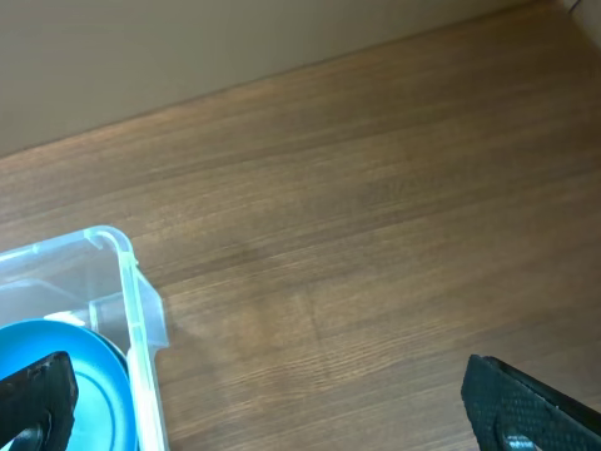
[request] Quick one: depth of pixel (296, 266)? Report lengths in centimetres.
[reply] 44.8
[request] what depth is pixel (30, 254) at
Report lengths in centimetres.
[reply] 31.1
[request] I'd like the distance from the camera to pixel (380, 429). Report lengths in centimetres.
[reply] 38.8
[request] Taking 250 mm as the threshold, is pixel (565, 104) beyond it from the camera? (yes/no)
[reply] Yes.
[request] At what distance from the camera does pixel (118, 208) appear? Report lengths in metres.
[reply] 0.471
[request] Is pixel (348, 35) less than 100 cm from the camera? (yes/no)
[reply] Yes.
